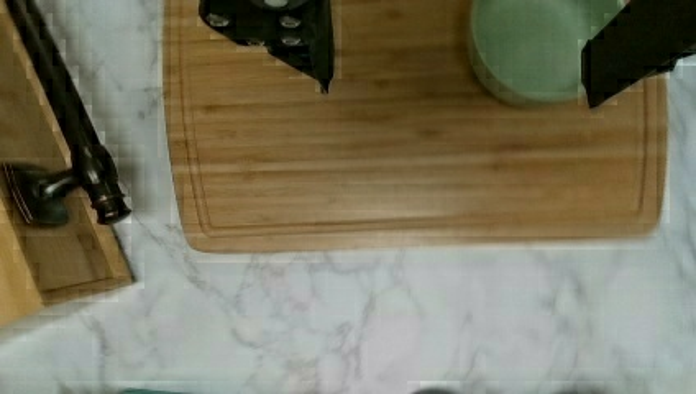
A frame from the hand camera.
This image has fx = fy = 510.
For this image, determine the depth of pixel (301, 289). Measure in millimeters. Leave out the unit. 448
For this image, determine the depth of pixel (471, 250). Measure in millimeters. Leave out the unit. 441
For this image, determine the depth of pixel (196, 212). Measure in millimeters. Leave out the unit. 439
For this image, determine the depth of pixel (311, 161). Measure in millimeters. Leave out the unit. 438
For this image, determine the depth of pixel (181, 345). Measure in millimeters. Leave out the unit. 450
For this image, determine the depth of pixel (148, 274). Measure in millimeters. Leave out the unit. 454
